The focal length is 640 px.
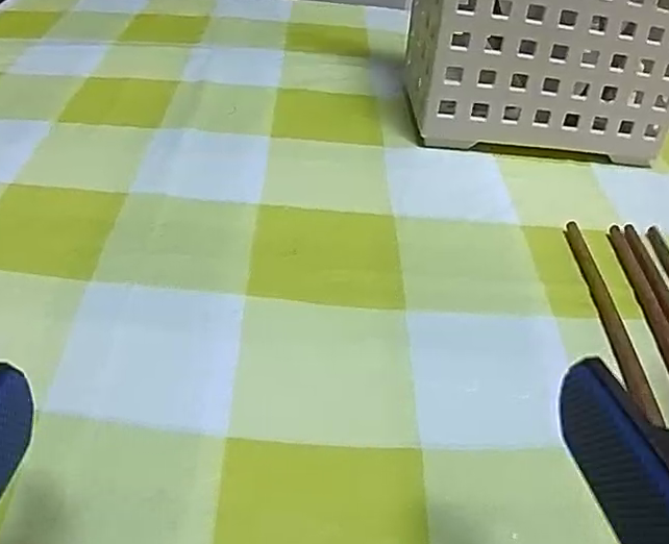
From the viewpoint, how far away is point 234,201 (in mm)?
265

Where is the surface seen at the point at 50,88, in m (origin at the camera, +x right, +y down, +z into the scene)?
(-0.162, -0.102, 0.330)

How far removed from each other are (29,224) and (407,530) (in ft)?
0.601

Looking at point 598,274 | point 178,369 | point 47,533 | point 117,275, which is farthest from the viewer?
point 598,274

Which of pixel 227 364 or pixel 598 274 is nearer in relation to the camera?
pixel 227 364

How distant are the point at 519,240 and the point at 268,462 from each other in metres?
0.147

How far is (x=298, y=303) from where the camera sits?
0.733ft

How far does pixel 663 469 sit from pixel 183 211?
0.213 m

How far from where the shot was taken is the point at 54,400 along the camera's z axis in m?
0.179

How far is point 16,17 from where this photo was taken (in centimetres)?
41.5

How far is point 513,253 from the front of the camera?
0.844 ft

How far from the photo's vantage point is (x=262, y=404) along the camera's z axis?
0.622ft

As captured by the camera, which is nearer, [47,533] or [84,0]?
[47,533]

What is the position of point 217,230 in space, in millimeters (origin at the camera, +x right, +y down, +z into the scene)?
(-46, -16, 249)

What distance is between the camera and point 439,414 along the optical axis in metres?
0.193

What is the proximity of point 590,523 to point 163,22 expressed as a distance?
406 millimetres

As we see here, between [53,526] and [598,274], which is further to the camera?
[598,274]

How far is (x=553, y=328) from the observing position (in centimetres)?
22.6

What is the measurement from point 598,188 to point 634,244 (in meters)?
0.050

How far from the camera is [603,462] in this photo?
3.95 inches

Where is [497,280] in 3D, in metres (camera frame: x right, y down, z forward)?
(0.063, 0.004, 0.244)

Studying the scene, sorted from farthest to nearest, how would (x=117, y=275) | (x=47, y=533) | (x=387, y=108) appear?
(x=387, y=108)
(x=117, y=275)
(x=47, y=533)

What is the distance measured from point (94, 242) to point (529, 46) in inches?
8.42
